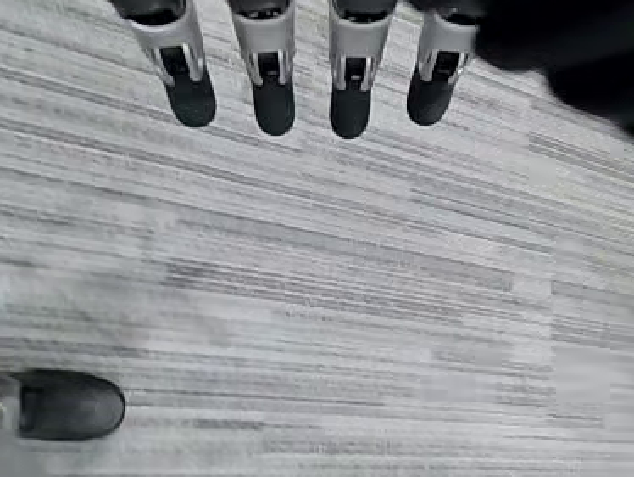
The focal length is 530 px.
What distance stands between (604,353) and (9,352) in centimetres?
92.8

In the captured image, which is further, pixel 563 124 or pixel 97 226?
pixel 563 124

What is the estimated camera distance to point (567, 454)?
2.867 ft

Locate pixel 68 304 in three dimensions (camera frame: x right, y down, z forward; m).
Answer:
(-0.270, 0.072, 0.598)

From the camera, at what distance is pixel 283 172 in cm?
71.3

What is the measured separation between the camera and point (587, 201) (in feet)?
3.17

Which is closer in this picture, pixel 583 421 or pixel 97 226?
pixel 97 226

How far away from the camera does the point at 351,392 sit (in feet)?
2.36

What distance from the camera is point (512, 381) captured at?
0.84 meters

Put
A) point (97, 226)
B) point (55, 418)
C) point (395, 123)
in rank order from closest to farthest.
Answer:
point (55, 418)
point (97, 226)
point (395, 123)

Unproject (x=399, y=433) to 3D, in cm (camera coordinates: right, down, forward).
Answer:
(11.7, 27.6, 74.3)

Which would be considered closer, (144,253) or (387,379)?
(144,253)

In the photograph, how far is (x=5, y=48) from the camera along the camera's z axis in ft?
1.98

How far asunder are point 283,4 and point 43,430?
21.85 inches

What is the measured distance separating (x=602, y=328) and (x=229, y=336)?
698 mm

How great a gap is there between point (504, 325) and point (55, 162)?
0.68 meters

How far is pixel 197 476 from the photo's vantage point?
24.84 inches

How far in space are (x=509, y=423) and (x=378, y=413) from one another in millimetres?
246

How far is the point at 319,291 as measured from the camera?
715mm

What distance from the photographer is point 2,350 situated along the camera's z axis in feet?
1.88

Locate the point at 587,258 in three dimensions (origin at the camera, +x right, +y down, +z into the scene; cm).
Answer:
(49.9, 3.7, 94.9)

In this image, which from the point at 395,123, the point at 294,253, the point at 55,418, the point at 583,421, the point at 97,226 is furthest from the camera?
the point at 583,421

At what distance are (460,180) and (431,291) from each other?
0.19 metres
